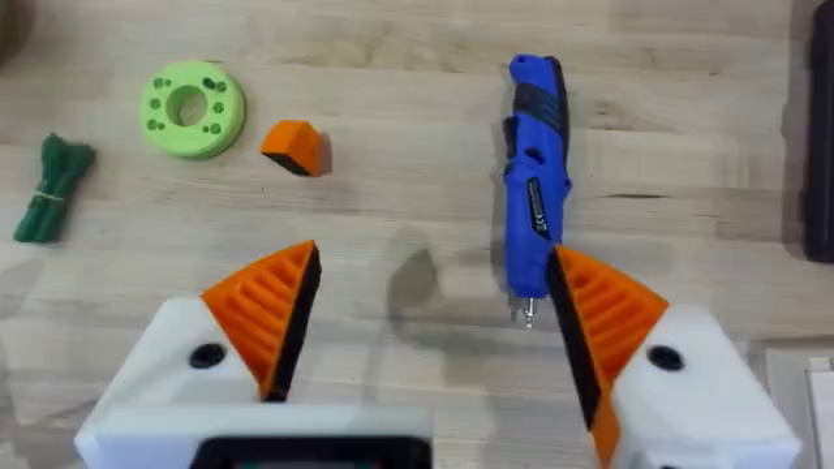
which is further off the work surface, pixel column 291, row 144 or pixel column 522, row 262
Pixel column 291, row 144.
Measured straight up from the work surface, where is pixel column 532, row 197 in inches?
1.7 in.
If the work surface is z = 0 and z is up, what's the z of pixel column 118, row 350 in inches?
0.0 in.
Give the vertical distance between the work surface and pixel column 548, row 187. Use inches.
1.6 in.
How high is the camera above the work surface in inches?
16.6 in.
